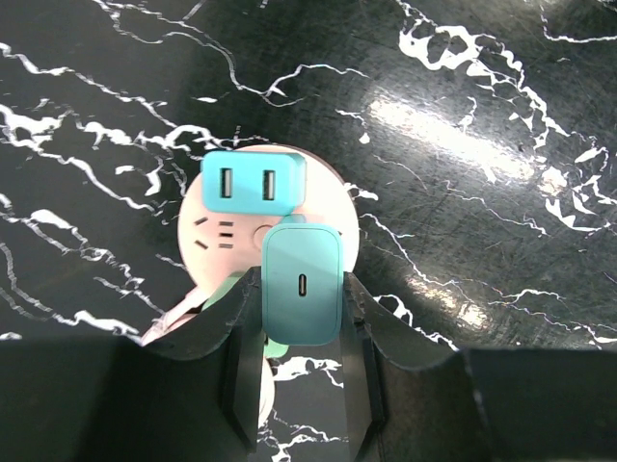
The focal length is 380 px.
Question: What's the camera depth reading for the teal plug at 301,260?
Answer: 0.125 metres

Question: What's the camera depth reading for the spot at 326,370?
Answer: 0.253 metres

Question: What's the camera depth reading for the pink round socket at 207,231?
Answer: 0.208 metres

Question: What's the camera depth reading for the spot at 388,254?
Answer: 0.232 metres

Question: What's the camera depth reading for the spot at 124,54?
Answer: 0.219 metres

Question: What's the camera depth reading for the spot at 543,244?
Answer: 0.223 metres

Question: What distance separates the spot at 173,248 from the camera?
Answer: 0.243 metres

